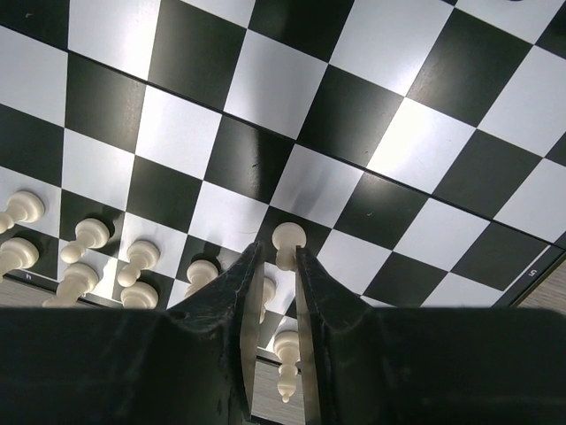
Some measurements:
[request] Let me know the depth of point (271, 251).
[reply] Approx. 17.1 cm.
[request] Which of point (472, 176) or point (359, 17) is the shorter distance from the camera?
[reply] Point (359, 17).
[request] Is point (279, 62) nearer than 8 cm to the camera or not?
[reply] Nope.
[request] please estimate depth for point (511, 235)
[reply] Approx. 15.6 cm.
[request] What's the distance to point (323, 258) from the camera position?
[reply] Approx. 17.0 cm.
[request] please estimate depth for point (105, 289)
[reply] Approx. 19.4 cm.
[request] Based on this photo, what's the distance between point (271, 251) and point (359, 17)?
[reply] Approx. 10.6 cm.
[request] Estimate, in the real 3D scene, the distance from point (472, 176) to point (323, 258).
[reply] Approx. 7.5 cm.
